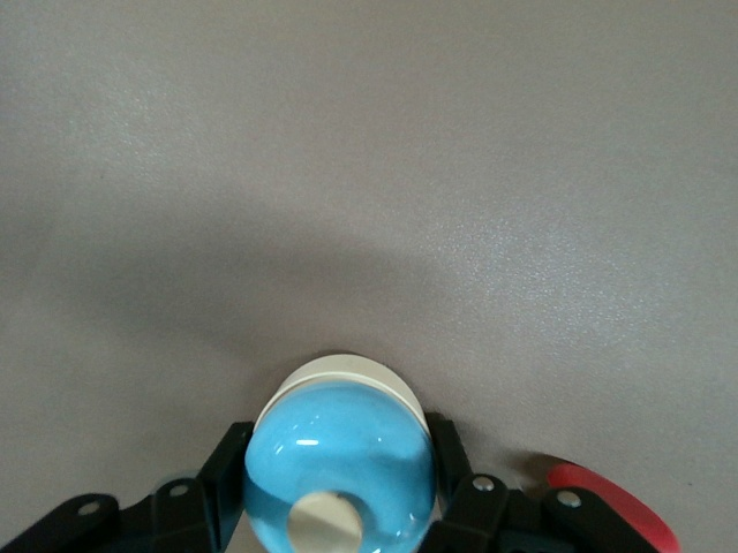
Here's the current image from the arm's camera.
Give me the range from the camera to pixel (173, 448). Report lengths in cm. I'd say 15.4cm.
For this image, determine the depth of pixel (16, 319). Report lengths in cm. 15.4cm, roughly.
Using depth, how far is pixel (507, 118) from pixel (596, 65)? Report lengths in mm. About 36mm.
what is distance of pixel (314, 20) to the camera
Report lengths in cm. Around 15.2cm.
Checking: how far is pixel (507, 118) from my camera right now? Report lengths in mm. Approximately 152mm.
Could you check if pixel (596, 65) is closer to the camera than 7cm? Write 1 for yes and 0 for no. 0
